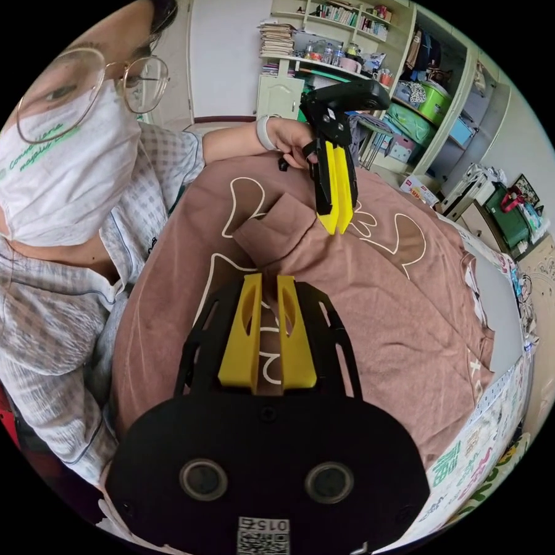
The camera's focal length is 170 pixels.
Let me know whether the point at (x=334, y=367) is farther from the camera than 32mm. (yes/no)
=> Yes.
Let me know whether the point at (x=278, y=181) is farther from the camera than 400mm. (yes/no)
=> No.
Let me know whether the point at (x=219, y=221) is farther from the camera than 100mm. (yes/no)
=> Yes.
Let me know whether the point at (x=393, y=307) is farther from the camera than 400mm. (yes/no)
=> No.
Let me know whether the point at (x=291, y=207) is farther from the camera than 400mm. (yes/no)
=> No.
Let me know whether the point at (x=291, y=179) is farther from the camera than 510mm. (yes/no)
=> No.
